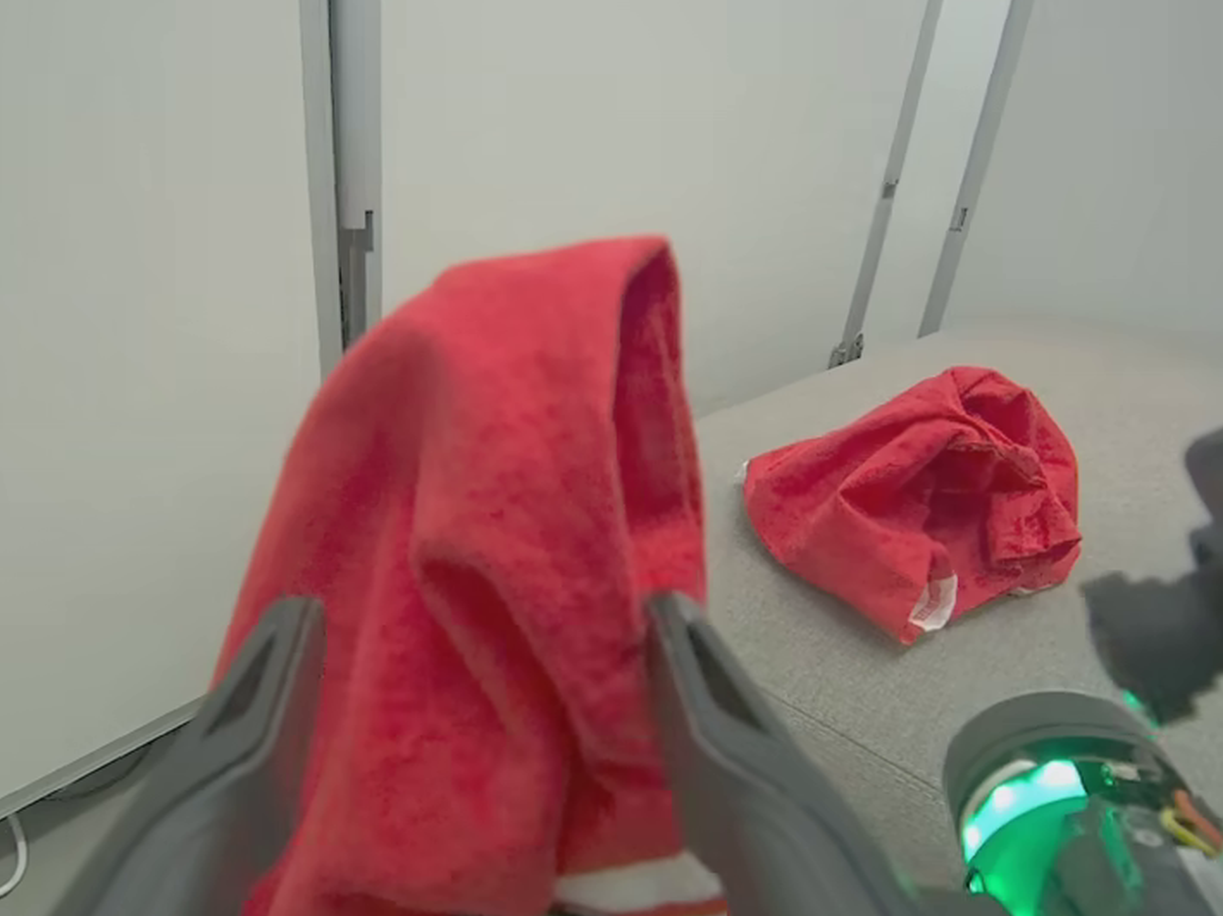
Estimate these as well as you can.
For the garment seen at (x=915, y=508) versus the fabric seen at (x=486, y=512), closer to the camera is the fabric.
Taking its longest dimension, the garment seen at (x=915, y=508) measures about 7.2 inches.
The real width of the garment seen at (x=915, y=508) is roughly 4.8 inches.
The direct distance between the fabric seen at (x=486, y=512) and the garment seen at (x=915, y=508) works out to 16.9 inches.
